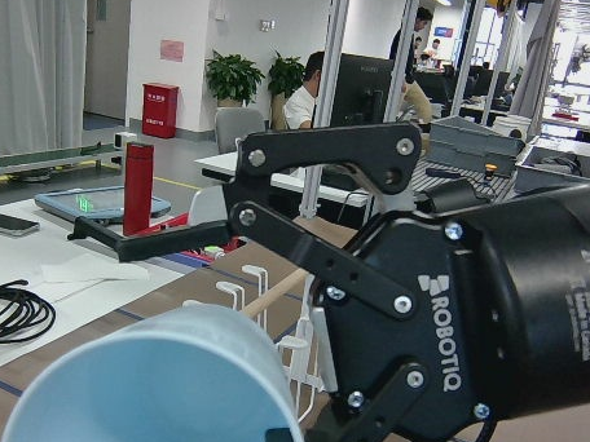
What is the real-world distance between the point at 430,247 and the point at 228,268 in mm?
944

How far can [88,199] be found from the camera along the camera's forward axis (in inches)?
60.44

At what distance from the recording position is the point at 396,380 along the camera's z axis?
0.20 m

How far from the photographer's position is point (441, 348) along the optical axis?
202mm

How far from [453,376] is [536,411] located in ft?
0.09

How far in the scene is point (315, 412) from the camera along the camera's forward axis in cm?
71.9

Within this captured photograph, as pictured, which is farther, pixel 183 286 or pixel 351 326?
pixel 183 286

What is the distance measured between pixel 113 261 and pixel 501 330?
3.801 feet

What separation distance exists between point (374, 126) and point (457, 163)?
90.62 inches

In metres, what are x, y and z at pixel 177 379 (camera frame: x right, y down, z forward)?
(-0.041, 0.056, 0.208)

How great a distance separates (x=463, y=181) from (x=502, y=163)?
7.234 ft

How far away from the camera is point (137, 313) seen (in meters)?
0.89

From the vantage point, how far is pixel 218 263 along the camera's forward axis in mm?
1137

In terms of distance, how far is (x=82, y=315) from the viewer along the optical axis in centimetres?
101.5

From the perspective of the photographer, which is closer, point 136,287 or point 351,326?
point 351,326

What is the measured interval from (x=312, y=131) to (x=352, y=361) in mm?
77

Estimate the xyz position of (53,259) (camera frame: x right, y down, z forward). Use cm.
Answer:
(-50.2, 7.9, 122.1)

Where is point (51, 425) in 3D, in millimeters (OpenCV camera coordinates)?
(-68, 57, 161)

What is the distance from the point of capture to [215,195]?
203mm

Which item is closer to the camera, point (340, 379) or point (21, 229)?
point (340, 379)

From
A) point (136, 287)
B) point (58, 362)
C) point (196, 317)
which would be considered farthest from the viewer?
point (136, 287)

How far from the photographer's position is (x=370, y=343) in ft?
0.66

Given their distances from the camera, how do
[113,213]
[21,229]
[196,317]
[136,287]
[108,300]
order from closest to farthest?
[196,317]
[108,300]
[136,287]
[21,229]
[113,213]
